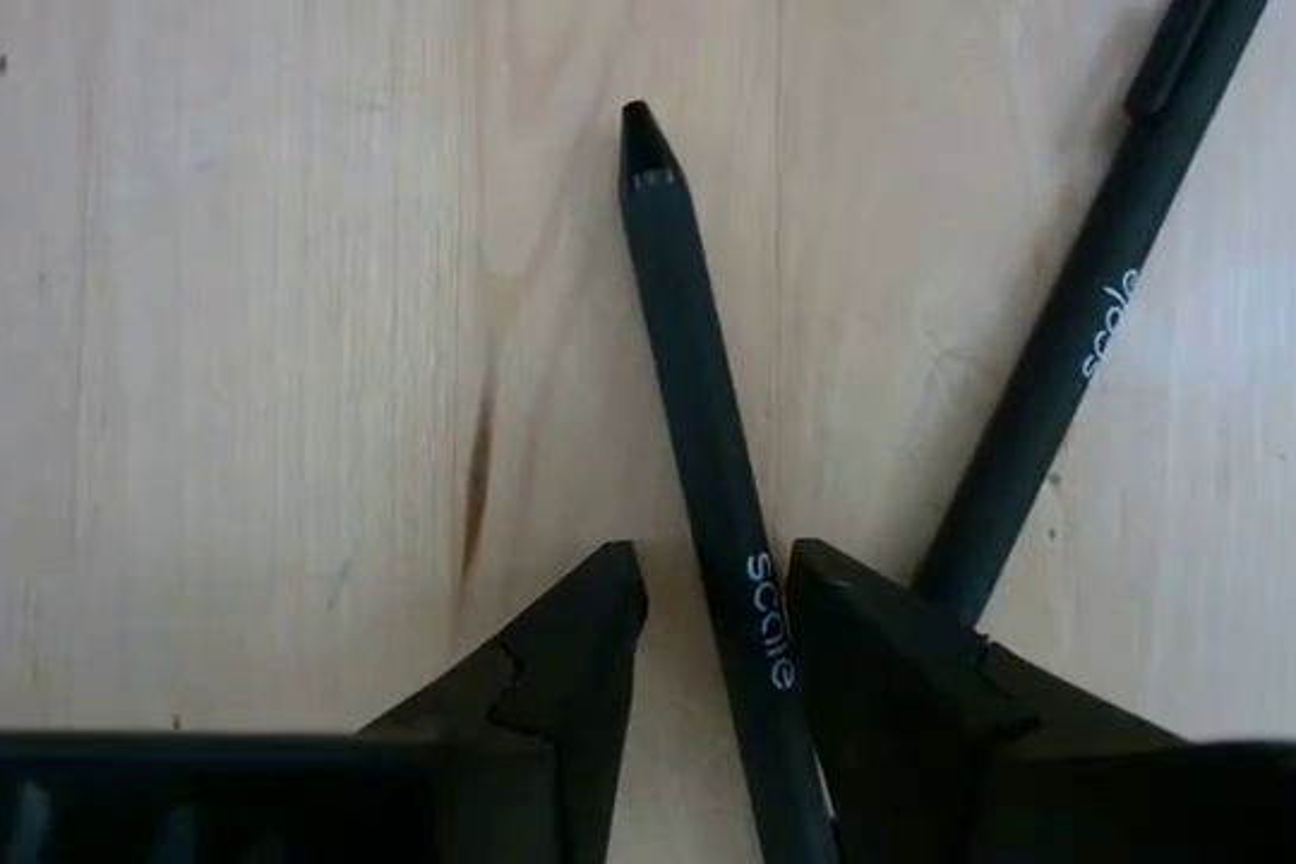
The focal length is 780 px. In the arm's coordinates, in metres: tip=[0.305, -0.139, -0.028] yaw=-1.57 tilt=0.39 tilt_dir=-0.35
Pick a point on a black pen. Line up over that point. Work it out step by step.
Black pen: at (742, 591)
Where the gripper would land: (691, 575)
Gap right in the image ≈ 0.001 m
Gap up in the image ≈ 0.001 m
Image right, in the arm's axes = (cos(yaw), sin(yaw)) = (cos(-1.57), sin(-1.57)) = (0.001, -1.000)
Image up, in the arm's axes = (-sin(yaw), cos(yaw)) = (1.000, 0.001)
Move = gap right · image right + gap up · image up = 0.001 · (0.001, -1.000) + 0.001 · (1.000, 0.001) = (0.001, -0.001) m
Target = tip + move = (0.305, -0.139) + (0.001, -0.001) = (0.306, -0.140) m
Distance to move = √(0.001² + (-0.001)²) = 0.001 m
Already lined up (within 0.02 m)? 0.001 < 0.02, so yes
